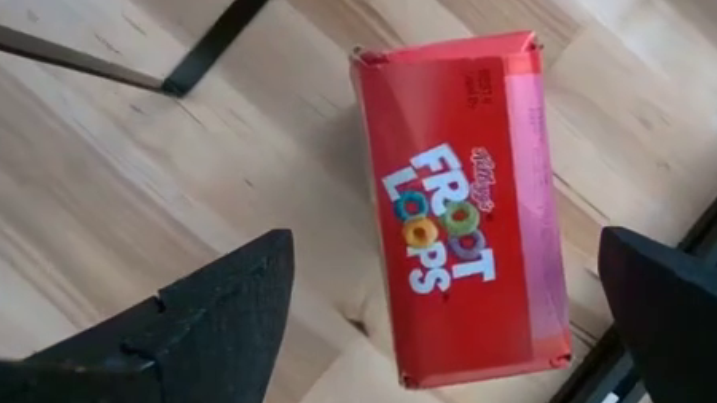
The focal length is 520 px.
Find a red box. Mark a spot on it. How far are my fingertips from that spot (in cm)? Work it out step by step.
Where the fingertips would meet: pixel (453, 247), depth ≈ 10.9 cm
Red box: pixel (451, 93), depth ≈ 10.1 cm
Ahead = object depth - fingertip depth = 10.1 - 10.9 = -0.8 cm
Right of the fingertips ≈ -0.1 cm
Down from the fingertips ≈ -3.2 cm
Total distance = √(ahead² + right² + down²) = √((-0.8)² + (-0.1)² + (-3.2)²) = 3.3 cm
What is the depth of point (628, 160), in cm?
23.7
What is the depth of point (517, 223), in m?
0.103
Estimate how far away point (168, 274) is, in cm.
22.2
